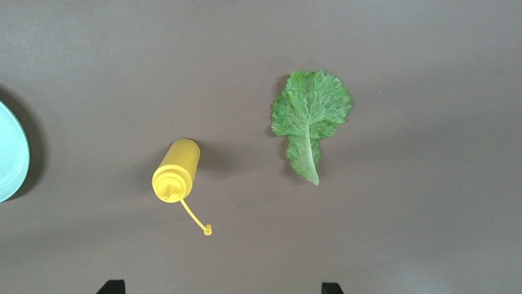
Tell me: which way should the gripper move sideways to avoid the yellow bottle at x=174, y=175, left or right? right
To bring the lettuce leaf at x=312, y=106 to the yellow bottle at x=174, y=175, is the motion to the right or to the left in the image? left
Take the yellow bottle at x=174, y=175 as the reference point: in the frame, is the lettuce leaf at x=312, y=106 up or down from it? up
